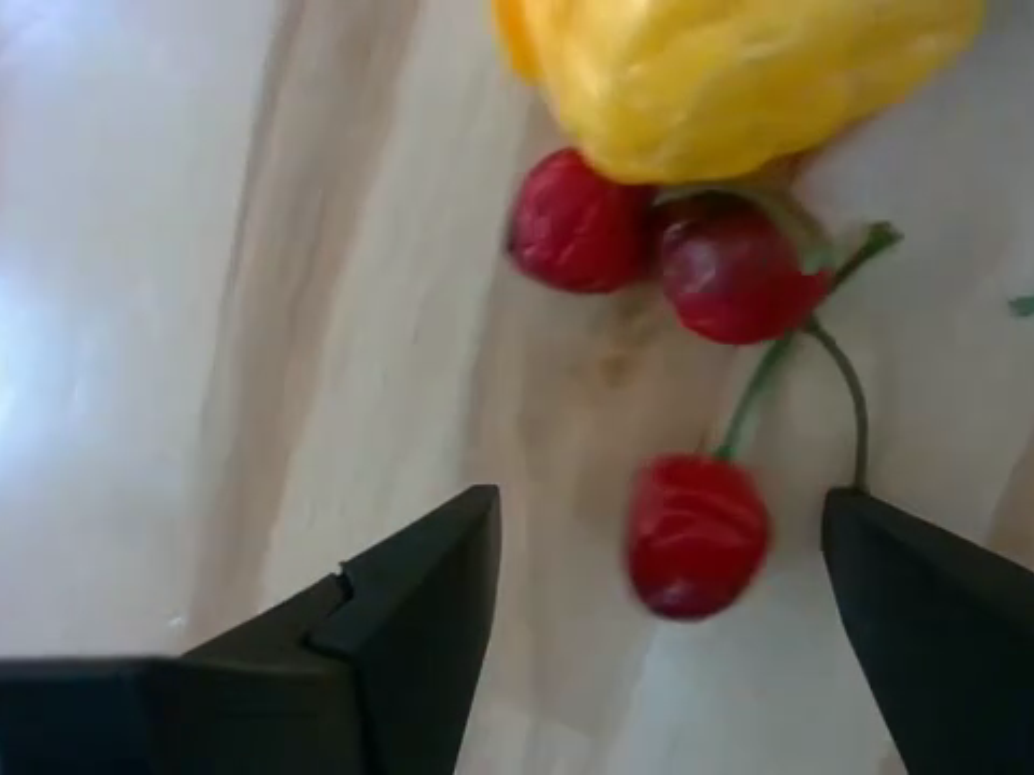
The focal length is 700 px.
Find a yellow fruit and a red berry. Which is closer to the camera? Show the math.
Yellow fruit: at (696, 87), depth ≈ 6.8 cm
Red berry: at (578, 227), depth ≈ 9.2 cm
Compare the depths: 6.8 < 9.2
Answer: yellow fruit
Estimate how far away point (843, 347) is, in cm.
10.6
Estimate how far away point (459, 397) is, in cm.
11.7
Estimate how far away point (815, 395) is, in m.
0.11
